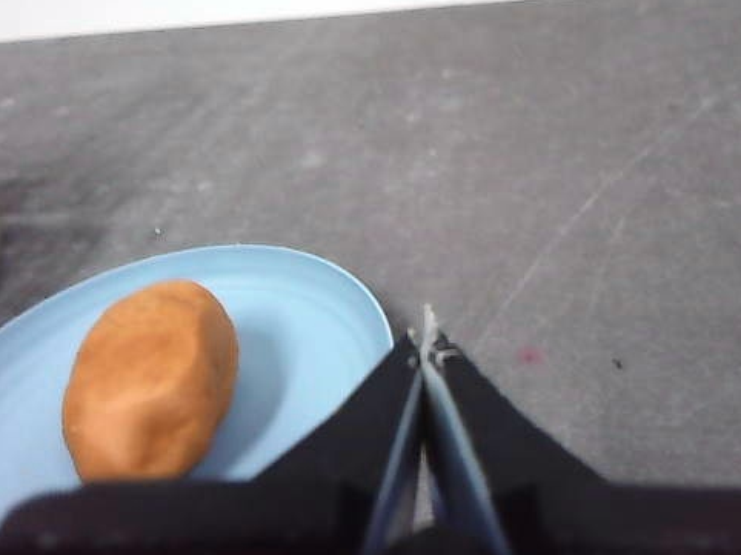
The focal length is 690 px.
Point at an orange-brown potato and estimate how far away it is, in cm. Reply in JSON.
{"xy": [148, 394], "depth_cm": 23.8}
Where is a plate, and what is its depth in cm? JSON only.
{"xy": [312, 331], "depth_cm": 32.8}
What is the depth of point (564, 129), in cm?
47.9
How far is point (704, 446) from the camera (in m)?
0.256
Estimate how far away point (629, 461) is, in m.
0.254
